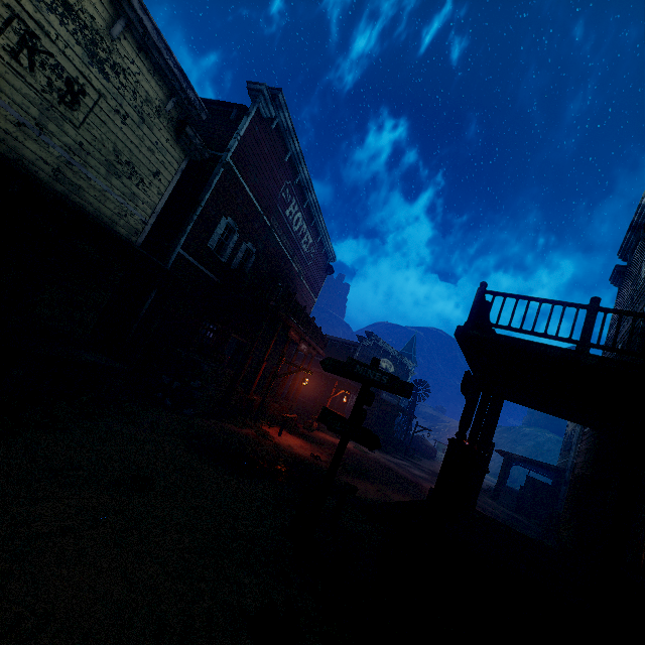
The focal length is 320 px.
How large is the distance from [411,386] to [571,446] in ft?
85.0

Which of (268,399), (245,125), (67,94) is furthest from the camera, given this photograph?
(268,399)

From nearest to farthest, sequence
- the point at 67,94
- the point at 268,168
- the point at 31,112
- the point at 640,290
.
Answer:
1. the point at 31,112
2. the point at 67,94
3. the point at 640,290
4. the point at 268,168

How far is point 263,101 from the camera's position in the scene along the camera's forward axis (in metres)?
12.6

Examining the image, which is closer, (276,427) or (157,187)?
(157,187)

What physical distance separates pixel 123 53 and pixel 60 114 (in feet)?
7.31

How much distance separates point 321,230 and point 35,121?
17.1 meters

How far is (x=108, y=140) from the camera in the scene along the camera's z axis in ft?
26.5

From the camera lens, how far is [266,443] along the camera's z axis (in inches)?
454

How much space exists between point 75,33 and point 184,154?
367 cm

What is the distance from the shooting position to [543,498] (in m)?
23.8

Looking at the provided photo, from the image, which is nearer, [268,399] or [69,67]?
[69,67]

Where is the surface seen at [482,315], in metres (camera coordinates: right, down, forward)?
(3.68, -0.15, 7.43)

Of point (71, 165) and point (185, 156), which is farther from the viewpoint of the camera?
point (185, 156)

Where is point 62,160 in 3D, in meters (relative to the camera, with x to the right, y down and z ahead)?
(-5.90, -3.68, 7.33)

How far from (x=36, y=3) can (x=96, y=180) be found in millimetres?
3200

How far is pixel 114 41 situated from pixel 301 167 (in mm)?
10448

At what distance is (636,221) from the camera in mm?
11938

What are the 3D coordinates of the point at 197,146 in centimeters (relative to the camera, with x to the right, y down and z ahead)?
(-397, -557, 1021)

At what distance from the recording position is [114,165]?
8.40 meters

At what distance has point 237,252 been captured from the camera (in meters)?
14.8

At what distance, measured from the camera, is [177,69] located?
345 inches

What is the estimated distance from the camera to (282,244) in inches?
727
